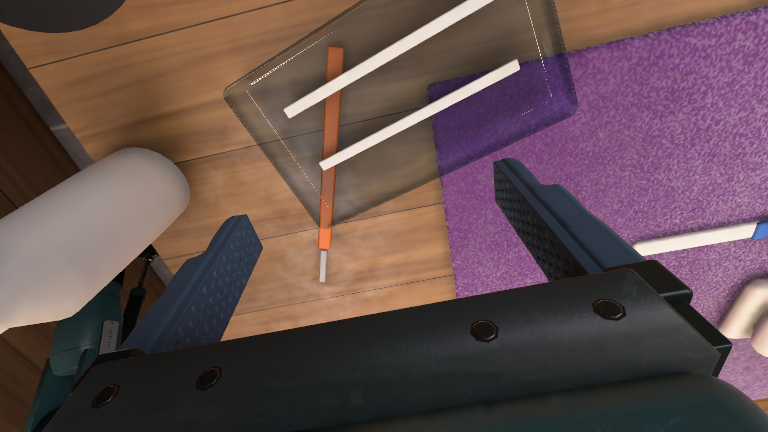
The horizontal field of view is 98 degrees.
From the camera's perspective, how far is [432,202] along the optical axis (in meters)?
0.452

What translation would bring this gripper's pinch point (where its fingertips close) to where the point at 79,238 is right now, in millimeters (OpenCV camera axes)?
(-249, 23, 128)

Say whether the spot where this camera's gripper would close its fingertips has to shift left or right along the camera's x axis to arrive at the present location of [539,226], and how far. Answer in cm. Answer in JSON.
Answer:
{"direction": "right", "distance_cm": 5.4}

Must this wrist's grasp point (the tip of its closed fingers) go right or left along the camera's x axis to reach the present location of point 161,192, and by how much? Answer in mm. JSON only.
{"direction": "left", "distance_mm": 243}

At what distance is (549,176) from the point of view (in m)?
0.423

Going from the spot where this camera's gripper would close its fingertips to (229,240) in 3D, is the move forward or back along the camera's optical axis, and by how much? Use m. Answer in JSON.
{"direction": "back", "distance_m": 0.019}

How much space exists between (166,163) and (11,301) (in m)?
0.201

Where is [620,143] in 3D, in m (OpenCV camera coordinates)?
(0.284, -0.087, 0.404)

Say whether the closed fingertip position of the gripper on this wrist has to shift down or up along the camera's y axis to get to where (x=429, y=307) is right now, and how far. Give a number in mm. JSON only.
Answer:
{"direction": "down", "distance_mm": 22}

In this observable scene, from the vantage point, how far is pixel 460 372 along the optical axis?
0.052 meters

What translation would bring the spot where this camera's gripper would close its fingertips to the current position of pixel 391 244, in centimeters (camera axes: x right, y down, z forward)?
(1.7, 4.5, 33.2)

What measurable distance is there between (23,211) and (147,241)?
0.099m

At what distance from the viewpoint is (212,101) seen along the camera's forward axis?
1.234ft

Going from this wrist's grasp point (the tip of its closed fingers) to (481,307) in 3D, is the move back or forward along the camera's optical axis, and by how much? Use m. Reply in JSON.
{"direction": "back", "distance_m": 0.091}

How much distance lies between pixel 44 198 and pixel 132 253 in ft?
0.267

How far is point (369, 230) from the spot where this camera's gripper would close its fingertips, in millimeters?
320

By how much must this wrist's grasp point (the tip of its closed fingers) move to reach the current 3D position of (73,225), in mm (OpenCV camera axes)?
(-255, 12, 130)

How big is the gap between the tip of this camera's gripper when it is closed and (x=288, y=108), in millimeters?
260

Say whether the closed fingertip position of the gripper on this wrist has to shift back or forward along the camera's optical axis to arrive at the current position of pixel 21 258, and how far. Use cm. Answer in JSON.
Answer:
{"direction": "forward", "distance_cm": 9.7}

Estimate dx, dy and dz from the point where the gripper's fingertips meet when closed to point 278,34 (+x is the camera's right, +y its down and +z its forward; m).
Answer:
(-0.102, -0.182, 0.192)
